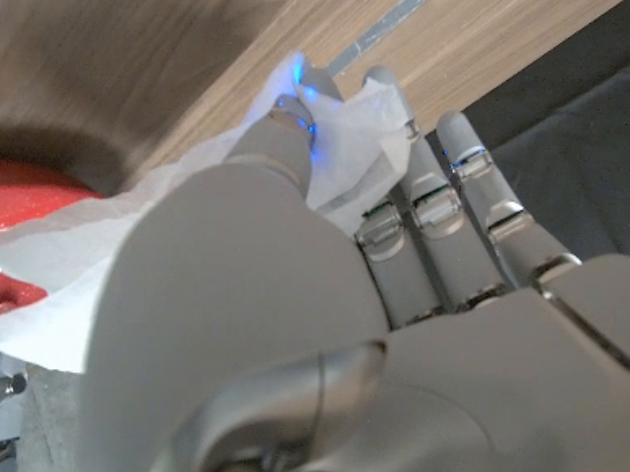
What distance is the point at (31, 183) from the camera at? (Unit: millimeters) 240
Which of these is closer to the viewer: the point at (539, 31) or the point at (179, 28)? point at (179, 28)
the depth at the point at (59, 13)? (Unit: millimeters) 186
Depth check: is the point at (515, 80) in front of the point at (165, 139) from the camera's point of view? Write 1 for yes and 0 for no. 0
